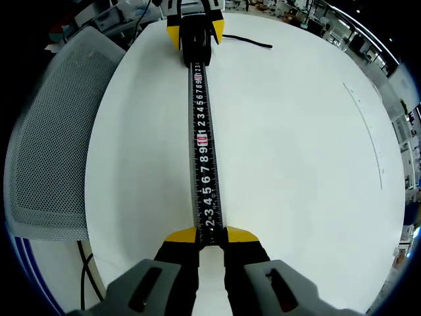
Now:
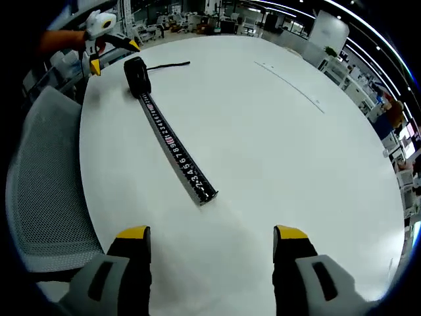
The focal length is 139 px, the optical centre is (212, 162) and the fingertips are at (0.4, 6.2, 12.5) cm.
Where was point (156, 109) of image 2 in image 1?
[205, 87]
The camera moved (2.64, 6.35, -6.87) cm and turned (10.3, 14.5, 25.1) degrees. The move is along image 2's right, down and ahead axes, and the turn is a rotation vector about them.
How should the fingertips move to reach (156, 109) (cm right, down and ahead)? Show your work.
Same point in image 1: (205, 87)
Lens distortion: too large to triangulate
Estimated depth ≈ 22.8 cm
Right of the camera ≈ -10.3 cm
Down from the camera ≈ -9.8 cm
Offset = (right, down, depth) - fingertips = (-10.3, -9.8, 22.8) - (0.4, 6.2, 12.5) = (-10.7, -16.0, 10.3) cm
Between the fingers? no
